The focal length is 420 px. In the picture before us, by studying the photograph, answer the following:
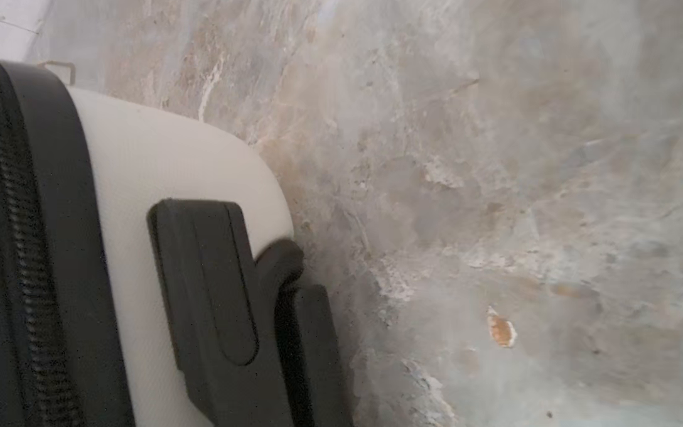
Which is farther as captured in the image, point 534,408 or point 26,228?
point 534,408

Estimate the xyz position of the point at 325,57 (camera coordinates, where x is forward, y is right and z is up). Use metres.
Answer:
(0.183, -0.007, 0.057)

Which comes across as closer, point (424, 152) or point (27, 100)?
point (27, 100)

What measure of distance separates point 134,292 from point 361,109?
0.11 m

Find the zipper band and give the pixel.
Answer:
(29, 335)

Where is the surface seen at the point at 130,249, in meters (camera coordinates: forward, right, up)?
(0.104, -0.053, -0.009)

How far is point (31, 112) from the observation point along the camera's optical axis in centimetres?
10.0

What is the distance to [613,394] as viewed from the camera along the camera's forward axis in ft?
0.36

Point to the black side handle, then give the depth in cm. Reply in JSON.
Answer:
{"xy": [265, 399], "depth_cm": 10.5}

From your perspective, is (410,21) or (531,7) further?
(410,21)

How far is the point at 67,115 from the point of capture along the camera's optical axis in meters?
0.10

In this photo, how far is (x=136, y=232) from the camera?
107 millimetres

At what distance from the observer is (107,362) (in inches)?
3.55

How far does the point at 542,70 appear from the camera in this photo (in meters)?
0.13

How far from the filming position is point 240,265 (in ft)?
0.38

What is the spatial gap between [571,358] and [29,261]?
0.14 meters

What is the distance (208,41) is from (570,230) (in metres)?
0.20

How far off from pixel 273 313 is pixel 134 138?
0.06 metres

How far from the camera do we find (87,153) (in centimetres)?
10.5
